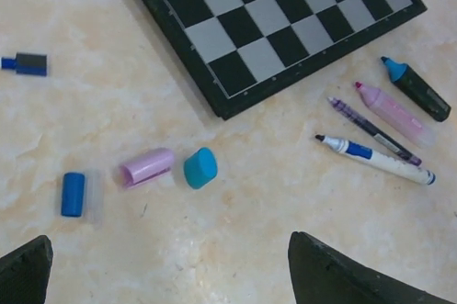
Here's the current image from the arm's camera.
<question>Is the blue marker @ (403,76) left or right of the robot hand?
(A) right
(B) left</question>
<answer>(A)</answer>
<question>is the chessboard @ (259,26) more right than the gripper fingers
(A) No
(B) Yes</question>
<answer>(B)</answer>
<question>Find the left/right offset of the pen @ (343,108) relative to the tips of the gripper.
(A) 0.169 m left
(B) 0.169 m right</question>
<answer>(B)</answer>
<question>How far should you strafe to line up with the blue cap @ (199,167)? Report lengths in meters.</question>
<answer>0.020 m right</answer>
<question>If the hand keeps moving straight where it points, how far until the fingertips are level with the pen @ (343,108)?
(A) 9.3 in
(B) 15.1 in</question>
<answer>(A)</answer>
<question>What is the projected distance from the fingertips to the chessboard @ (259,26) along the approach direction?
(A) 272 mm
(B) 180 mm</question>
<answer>(A)</answer>
